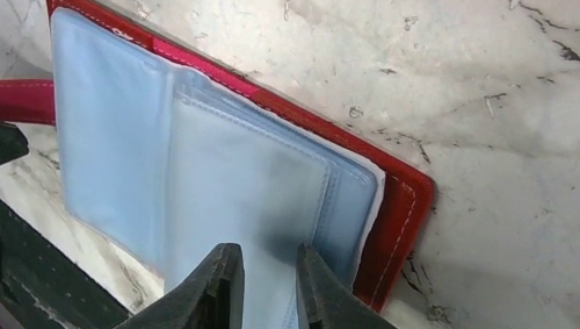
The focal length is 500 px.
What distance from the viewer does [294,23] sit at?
0.438 ft

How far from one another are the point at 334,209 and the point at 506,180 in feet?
0.146

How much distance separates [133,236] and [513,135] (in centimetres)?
15.5

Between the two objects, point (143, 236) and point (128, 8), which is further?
point (143, 236)

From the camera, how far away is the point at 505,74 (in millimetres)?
105

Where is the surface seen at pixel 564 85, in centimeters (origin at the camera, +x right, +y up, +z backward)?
(5.4, 1.5, -9.9)

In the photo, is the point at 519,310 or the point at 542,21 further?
the point at 519,310

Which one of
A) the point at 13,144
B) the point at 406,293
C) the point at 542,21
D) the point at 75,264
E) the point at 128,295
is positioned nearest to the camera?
the point at 542,21

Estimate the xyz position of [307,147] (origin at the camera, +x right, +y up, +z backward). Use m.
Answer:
(0.005, 0.005, -0.136)

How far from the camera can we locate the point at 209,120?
0.153 meters

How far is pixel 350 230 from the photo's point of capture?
0.447 feet

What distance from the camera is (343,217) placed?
0.136m

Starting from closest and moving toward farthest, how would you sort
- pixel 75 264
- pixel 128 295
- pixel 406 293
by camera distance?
pixel 406 293
pixel 128 295
pixel 75 264

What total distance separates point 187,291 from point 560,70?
86 mm

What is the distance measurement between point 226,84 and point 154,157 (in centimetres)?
4.4

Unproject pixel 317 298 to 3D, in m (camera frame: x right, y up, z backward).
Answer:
(0.005, -0.026, -0.098)

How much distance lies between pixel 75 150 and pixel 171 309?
0.434 feet

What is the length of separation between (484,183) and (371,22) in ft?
0.149

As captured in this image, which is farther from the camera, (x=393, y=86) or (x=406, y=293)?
(x=406, y=293)

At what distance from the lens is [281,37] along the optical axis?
0.138 metres

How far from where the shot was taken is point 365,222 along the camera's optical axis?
5.22 inches

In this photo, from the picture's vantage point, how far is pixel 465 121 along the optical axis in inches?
4.49

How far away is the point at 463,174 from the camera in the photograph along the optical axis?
119 millimetres
